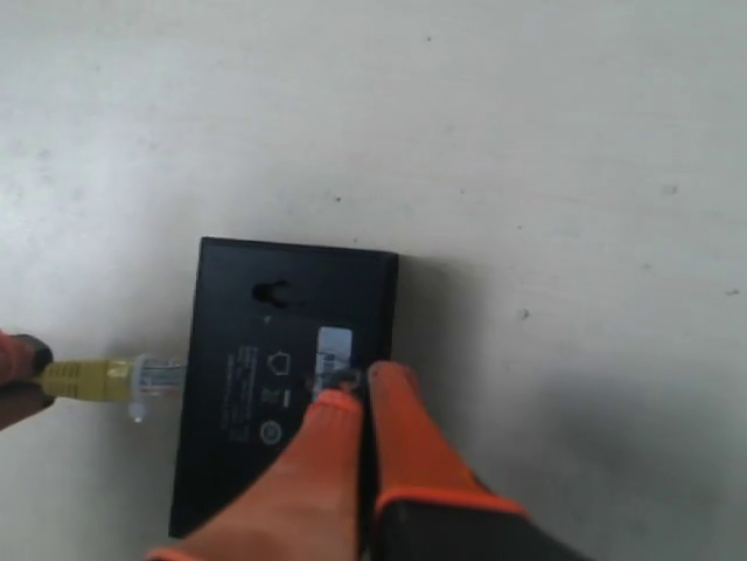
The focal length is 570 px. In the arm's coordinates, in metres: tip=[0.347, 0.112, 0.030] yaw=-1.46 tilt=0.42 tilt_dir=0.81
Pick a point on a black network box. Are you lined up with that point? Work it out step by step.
Black network box: at (286, 314)
Going straight down, the gripper lands at: (412, 361)
Error right in the image ≈ -0.028 m
Error up in the image ≈ 0.015 m
Image right, in the arm's axes = (cos(yaw), sin(yaw)) = (cos(-1.46), sin(-1.46)) = (0.111, -0.994)
Image up, in the arm's axes = (-sin(yaw), cos(yaw)) = (0.994, 0.111)
Move = error right · image right + error up · image up = -0.028 · (0.111, -0.994) + 0.015 · (0.994, 0.111) = (0.012, 0.029) m
New position = tip + move = (0.347, 0.112) + (0.012, 0.029) = (0.359, 0.141) m
Length of the move = √(0.012² + 0.029²) = 0.031 m
Lined up (within 0.02 m)? 0.031 ≥ 0.02, so no
